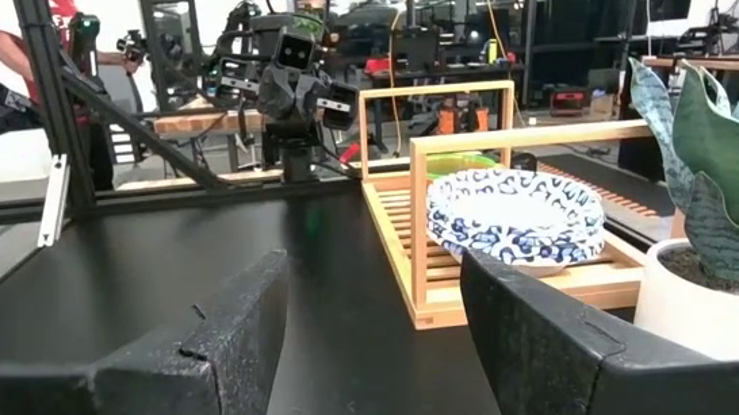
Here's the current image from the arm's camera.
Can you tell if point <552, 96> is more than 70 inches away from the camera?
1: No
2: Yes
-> 2
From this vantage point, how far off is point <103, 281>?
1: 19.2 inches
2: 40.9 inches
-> 1
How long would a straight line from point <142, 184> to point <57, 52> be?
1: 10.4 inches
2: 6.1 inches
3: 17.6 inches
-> 1
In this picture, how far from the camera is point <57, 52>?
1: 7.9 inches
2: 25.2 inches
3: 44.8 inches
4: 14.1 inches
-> 2
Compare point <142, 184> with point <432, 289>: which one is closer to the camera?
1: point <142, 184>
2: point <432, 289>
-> 2
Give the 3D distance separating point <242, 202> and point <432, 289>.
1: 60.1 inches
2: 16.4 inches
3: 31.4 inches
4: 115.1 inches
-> 2
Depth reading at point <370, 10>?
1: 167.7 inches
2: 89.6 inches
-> 1
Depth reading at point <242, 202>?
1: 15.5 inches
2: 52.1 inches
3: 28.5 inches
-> 3
